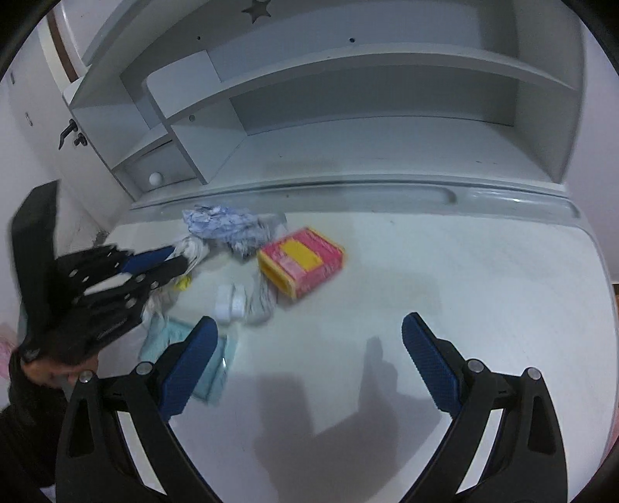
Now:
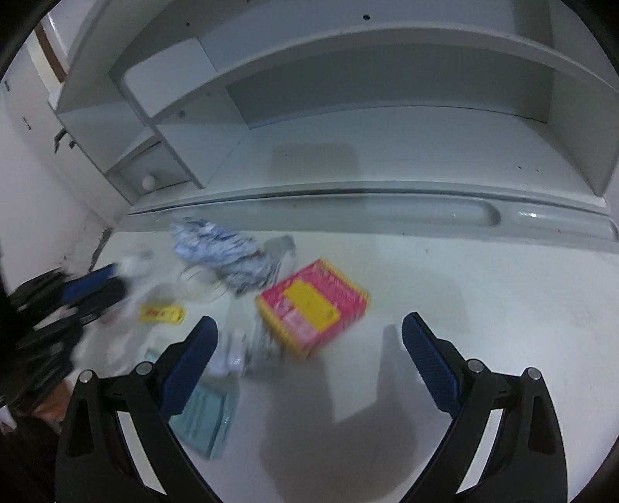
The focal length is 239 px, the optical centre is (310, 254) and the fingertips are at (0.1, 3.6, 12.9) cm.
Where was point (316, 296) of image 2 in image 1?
[303, 248]
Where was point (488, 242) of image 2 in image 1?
[445, 216]
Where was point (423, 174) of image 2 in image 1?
[392, 169]
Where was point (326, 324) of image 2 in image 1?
[311, 265]
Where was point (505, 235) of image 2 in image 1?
[461, 211]
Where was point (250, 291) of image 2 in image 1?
[253, 257]
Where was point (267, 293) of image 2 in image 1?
[266, 249]
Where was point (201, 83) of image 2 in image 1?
[213, 93]
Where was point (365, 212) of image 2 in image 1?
[343, 196]
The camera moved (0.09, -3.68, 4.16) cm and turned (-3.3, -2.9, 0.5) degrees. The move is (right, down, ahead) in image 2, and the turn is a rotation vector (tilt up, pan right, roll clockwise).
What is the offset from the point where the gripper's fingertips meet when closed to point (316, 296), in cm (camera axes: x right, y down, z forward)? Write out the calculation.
Same point in image 1: (303, 248)
Lens distortion: small
With the camera's turn undone = (303, 248) rotated by (3.3, 2.9, -0.5) degrees = (315, 234)
Parallax in y = 234 - 296 = -62 px
Pixels from centre = 234 - 254 = -20 px
Depth = (focal length · move down - pixels from centre · move ahead) / parallax = (239 · (-3.68) - (-20) · 4.16) / (-62) = (-879.52 - (-83.2)) / (-62) = -796.32 / (-62) = 12.8 cm
Right of the camera = (x - centre x) · depth / focal length = (316 - 310) · 12.8 / 239 = 0.3 cm
Down from the camera = (y - centre y) · depth / focal length = (296 - 254) · 12.8 / 239 = 2.2 cm
Offset = (right, down, depth) - fingertips = (0.3, 2.2, 12.8) - (0.1, 3.6, 12.9) = (0.2, -1.4, -0.1) cm
If I closed now, would that point be between the fingertips? maybe
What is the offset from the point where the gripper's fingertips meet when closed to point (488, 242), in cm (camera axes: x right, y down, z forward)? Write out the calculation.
Same point in image 1: (445, 216)
Lens distortion: too large to triangulate
Depth ≈ 13.1 cm
Right of the camera ≈ 12.3 cm
Down from the camera ≈ -0.8 cm
Offset = (right, down, depth) - fingertips = (12.3, -0.8, 13.1) - (0.1, 3.6, 12.9) = (12.2, -4.4, 0.2) cm
If I closed now, would that point be between the fingertips? no
